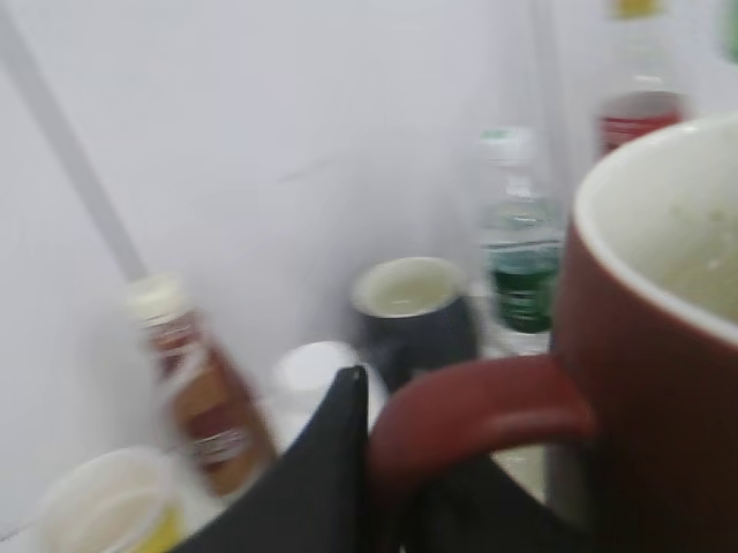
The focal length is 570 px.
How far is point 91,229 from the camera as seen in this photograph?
14.53 inches

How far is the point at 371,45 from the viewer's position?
43.3 cm

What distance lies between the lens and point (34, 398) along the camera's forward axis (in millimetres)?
382

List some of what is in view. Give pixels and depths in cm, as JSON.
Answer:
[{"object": "brown bottle", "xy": [202, 386], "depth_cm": 34.6}, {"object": "yellow paper cup", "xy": [110, 508], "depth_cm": 32.8}]

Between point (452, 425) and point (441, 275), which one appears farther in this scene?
point (441, 275)

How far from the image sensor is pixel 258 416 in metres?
0.38

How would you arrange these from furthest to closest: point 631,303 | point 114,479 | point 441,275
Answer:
point 441,275
point 114,479
point 631,303

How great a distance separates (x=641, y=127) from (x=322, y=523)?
0.42 m

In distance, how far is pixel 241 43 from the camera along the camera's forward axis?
0.38m

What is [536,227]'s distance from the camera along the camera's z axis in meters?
0.41

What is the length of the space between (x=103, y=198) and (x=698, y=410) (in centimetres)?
37.4

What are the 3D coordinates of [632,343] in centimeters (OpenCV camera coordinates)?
(3.0, 1.0, 6.5)

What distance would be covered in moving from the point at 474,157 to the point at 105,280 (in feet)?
1.06

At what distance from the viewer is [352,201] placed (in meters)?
0.47

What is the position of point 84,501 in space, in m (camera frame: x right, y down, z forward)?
(-0.160, 0.138, 0.322)

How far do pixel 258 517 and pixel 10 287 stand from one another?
0.36m

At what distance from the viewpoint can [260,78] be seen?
396mm

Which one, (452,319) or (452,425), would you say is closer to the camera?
(452,425)
